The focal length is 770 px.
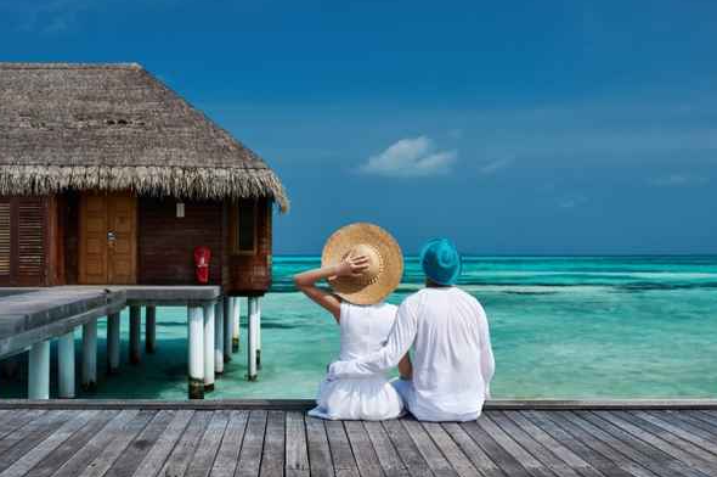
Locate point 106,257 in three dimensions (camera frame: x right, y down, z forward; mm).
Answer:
(-4604, 345, 13833)

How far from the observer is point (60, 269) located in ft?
44.7

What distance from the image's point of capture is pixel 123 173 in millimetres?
13162

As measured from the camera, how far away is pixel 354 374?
449 centimetres

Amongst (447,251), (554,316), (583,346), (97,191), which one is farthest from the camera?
(554,316)

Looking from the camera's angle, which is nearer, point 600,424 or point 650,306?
point 600,424

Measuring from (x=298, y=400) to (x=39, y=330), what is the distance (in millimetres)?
4543

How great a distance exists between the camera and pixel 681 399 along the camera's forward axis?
5533mm

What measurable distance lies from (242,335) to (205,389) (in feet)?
40.5

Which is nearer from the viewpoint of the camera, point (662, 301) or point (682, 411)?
point (682, 411)

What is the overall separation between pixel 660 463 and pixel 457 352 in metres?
1.18

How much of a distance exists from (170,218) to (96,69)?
433cm

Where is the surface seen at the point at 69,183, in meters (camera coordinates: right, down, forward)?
(-4.99, -0.95, 13.05)

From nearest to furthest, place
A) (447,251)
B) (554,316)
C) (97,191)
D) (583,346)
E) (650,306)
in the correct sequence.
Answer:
(447,251) < (97,191) < (583,346) < (554,316) < (650,306)

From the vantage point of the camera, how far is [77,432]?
4.42m

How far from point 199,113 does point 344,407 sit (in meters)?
11.1

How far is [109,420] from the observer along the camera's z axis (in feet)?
15.5

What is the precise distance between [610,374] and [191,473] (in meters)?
16.4

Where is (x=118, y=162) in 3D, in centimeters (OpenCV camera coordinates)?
(-423, -134, 1333)

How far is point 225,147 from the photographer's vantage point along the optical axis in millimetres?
13933

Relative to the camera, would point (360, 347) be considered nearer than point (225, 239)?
Yes

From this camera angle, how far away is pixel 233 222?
14.4 metres

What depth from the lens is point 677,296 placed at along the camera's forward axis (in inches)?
1682
